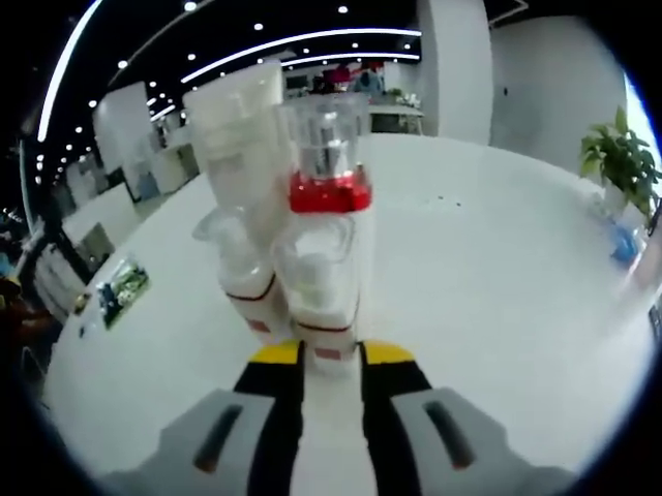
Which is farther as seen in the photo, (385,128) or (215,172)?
(385,128)

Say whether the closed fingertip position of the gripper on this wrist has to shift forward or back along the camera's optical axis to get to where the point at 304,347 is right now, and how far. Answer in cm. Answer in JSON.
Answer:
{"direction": "back", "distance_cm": 2.8}

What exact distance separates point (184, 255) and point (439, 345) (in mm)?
338

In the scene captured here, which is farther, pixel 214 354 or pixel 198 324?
pixel 198 324

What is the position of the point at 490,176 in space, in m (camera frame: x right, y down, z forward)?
(0.381, -0.168, 0.402)

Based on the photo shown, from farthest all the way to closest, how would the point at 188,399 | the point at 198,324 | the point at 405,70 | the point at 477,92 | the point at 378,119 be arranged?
the point at 405,70 → the point at 378,119 → the point at 477,92 → the point at 198,324 → the point at 188,399

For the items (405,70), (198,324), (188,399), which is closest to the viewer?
(188,399)

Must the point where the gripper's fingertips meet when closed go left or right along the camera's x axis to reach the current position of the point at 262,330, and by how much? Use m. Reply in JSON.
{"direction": "left", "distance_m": 0.057}

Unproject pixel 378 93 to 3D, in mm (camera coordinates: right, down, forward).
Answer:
(841, -2839, 3247)

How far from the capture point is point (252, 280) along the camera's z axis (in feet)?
0.340

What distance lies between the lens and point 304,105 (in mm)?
71

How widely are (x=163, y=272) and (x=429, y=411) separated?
341 mm

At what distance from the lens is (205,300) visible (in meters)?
0.203

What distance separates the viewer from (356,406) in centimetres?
11.9

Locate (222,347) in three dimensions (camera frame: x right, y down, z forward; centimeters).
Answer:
(-9.8, 9.1, 16.0)

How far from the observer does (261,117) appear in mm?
80

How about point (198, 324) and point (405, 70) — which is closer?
point (198, 324)

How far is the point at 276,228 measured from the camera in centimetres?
10.5

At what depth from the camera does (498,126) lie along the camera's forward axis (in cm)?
204.1

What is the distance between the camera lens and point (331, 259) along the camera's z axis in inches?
2.87

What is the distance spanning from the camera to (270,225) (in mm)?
104

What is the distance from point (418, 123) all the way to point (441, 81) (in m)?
0.601

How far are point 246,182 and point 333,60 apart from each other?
5927 millimetres

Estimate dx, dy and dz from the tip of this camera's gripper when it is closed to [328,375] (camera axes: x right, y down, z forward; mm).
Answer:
(-15, 40, 11)

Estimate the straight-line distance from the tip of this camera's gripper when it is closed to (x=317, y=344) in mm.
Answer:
36

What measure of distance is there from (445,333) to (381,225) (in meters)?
0.162

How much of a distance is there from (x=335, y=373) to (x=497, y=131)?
350.9 cm
